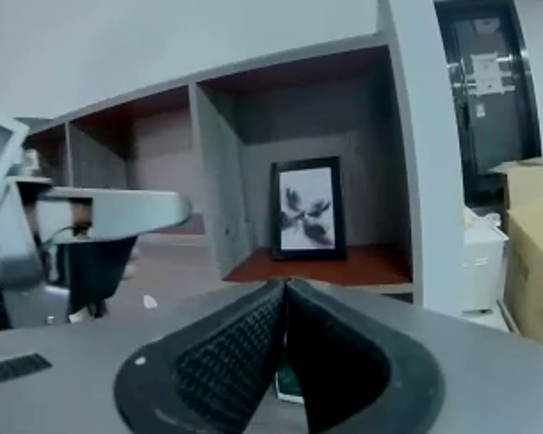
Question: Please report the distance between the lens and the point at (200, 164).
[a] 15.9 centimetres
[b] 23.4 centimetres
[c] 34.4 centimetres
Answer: c

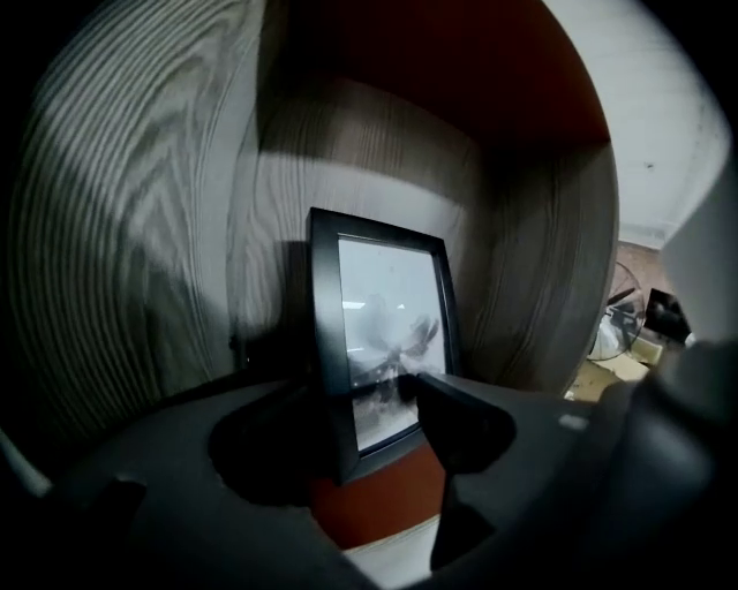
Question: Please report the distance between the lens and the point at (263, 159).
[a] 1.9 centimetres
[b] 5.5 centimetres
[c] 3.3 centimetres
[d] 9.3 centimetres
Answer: d

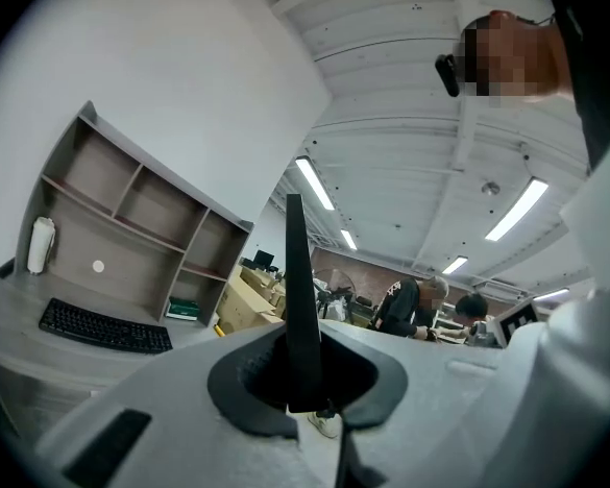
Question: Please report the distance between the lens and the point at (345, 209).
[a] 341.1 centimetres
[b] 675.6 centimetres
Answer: a

